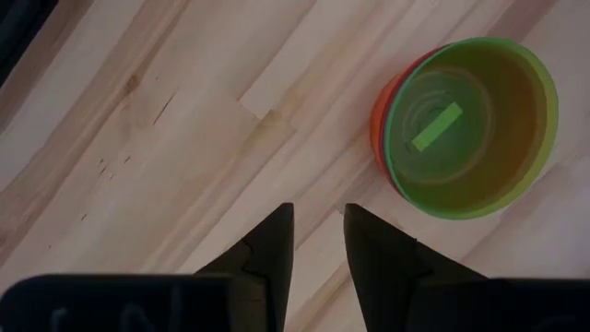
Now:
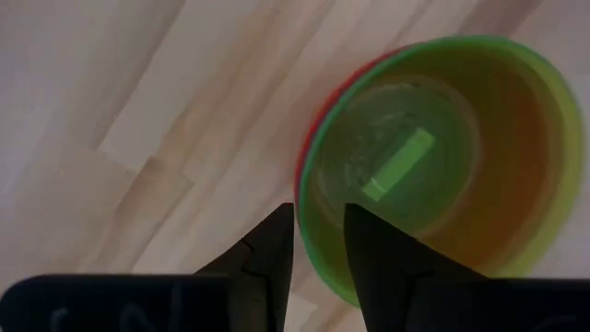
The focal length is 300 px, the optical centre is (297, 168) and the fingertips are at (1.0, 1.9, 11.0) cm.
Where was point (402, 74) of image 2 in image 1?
[442, 64]
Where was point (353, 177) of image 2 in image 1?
[407, 134]
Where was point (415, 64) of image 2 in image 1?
[451, 58]
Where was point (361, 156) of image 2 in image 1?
[413, 119]
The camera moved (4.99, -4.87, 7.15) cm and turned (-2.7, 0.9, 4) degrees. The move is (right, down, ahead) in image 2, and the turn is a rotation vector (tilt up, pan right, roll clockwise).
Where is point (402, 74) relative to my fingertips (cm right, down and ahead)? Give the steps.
Match in image 1: (442, 64)
Lens distortion: small
Without the rotation = (442, 64) rotated by (2.7, -0.9, -4) degrees = (431, 39)
Shift in y = 39 − 74 = -35 px
Pixels from centre = 39 − 168 = -129 px
Depth = (focal length × move down − pixels from centre × move ahead) ÷ shift = (300 × (-4.87) − (-129) × 7.15) ÷ (-35) = (-1461 − (-922.35)) ÷ (-35) = -538.65 ÷ (-35) = 15.4 cm
Right of the camera = (x − centre x) × depth ÷ focal length = (402 − 297) × 15.4 ÷ 300 = 5.4 cm
Down from the camera = (y − centre y) × depth ÷ focal length = (74 − 168) × 15.4 ÷ 300 = -4.8 cm
From the fingertips = (right, down, depth) − fingertips = (5.4, -4.8, 15.4) − (1.0, 1.9, 11.0) = (4.4, -6.7, 4.4) cm
Would the fingertips close on that exact spot? no
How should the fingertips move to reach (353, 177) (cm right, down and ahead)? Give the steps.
Match in image 1: (407, 134)
Lens distortion: small
Without the rotation = (407, 134) rotated by (2.7, -0.9, -4) degrees = (399, 112)
Shift in y = 112 − 177 = -65 px
Pixels from centre = 112 − 168 = -56 px
Depth = (focal length × move down − pixels from centre × move ahead) ÷ shift = (300 × (-4.87) − (-56) × 7.15) ÷ (-65) = (-1461 − (-400.4)) ÷ (-65) = -1060.6 ÷ (-65) = 16.3 cm
Right of the camera = (x − centre x) × depth ÷ focal length = (353 − 297) × 16.3 ÷ 300 = 3.0 cm
Down from the camera = (y − centre y) × depth ÷ focal length = (177 − 168) × 16.3 ÷ 300 = 0.5 cm
From the fingertips = (right, down, depth) − fingertips = (3.0, 0.5, 16.3) − (1.0, 1.9, 11.0) = (2.0, -1.4, 5.3) cm
Would the fingertips close on that exact spot? no
